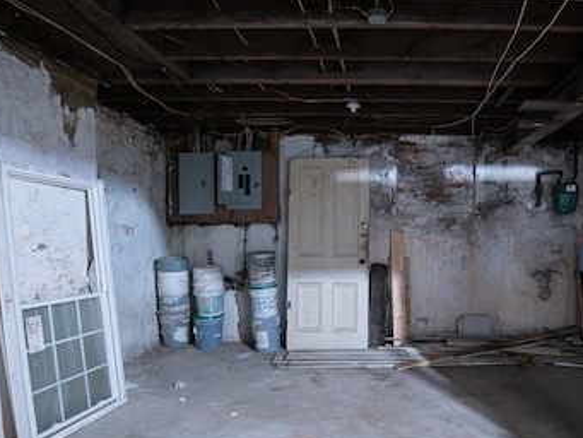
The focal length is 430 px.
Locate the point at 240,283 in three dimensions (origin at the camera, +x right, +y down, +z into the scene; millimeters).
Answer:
(-524, 748, 5109)

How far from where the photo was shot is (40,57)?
3.38 metres

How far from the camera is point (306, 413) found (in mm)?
2945

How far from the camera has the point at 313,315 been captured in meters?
4.62

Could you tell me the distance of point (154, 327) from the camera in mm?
4926

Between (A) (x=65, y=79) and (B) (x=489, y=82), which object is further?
(A) (x=65, y=79)

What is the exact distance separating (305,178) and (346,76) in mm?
1920

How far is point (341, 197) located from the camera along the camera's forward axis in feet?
15.9

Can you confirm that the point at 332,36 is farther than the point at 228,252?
No

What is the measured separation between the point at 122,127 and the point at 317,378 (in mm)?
3047

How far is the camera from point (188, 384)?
3.73 metres

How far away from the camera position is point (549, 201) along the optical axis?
453 centimetres

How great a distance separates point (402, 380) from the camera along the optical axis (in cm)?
349

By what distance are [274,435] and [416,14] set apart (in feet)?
8.38

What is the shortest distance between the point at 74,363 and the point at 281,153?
2921mm

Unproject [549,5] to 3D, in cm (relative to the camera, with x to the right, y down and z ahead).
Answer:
(137, -113, 213)

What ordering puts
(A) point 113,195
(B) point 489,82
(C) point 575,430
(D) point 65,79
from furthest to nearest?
(A) point 113,195 → (D) point 65,79 → (B) point 489,82 → (C) point 575,430

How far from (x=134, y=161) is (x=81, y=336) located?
6.84 feet

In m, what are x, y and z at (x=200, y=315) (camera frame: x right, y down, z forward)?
(-0.89, 1.03, 4.78)

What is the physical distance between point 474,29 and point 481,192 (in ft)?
8.60

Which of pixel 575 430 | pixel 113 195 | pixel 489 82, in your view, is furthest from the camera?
pixel 113 195

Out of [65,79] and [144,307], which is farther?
[144,307]

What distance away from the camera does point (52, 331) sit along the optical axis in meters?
3.06
